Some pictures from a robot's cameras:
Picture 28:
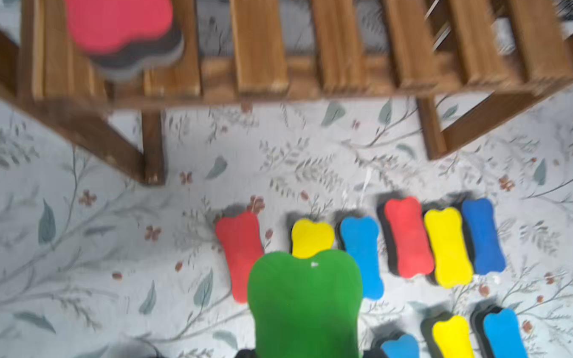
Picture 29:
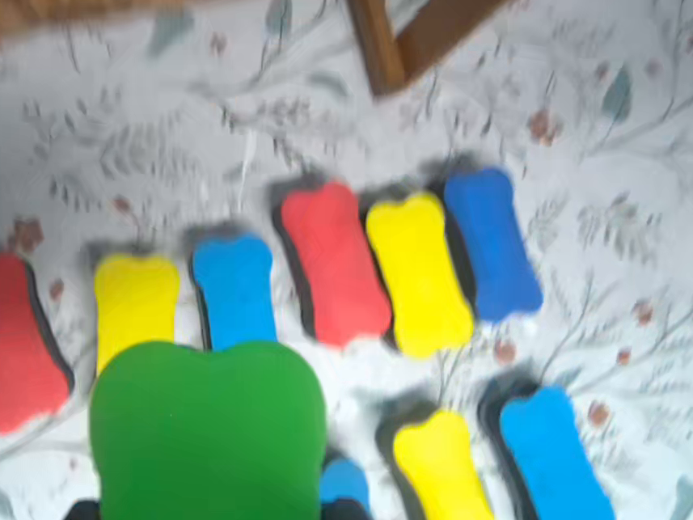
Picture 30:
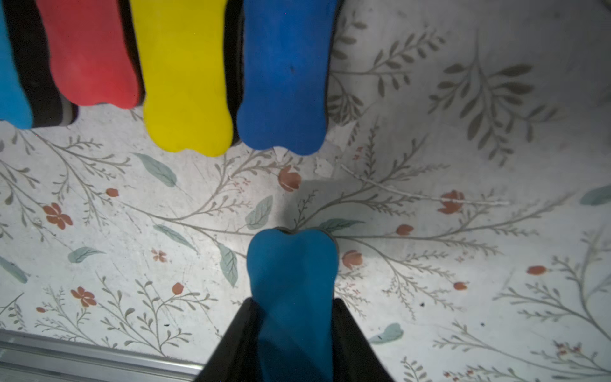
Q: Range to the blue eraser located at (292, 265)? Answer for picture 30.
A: 3.5 inches from the camera.
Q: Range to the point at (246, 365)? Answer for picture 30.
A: It's roughly 2.9 inches from the lens.
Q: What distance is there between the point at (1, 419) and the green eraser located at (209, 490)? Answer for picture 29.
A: About 6.8 inches apart.
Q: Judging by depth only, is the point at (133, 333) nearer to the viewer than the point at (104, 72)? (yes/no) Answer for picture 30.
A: No
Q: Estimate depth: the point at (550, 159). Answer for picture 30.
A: I'd say 3.8 inches.
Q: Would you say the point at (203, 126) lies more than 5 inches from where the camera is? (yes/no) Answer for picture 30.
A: No
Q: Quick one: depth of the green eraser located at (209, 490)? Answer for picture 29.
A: Looks like 3.4 inches.
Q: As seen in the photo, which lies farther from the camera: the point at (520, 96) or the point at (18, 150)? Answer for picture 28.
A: The point at (18, 150) is more distant.
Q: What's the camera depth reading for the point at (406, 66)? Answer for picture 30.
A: Roughly 3.6 inches from the viewpoint.
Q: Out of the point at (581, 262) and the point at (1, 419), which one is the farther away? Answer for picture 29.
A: The point at (581, 262), I'd say.
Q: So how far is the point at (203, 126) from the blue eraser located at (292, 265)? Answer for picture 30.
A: Around 2.6 inches, point to point.
